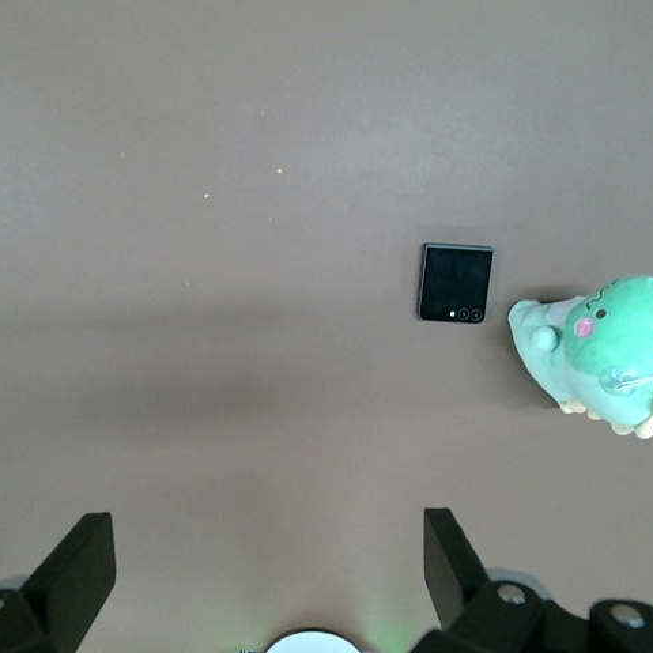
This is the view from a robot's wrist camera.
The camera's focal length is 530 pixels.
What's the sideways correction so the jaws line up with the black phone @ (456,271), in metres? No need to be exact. Right: 0.18 m.
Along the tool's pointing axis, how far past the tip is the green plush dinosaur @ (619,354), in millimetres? 247 mm.
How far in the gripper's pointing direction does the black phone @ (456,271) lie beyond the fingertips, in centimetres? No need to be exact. 40 cm.
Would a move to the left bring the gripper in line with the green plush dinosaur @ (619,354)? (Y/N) N.
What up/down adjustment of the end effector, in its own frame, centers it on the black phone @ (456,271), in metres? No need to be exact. Up: 0.07 m.
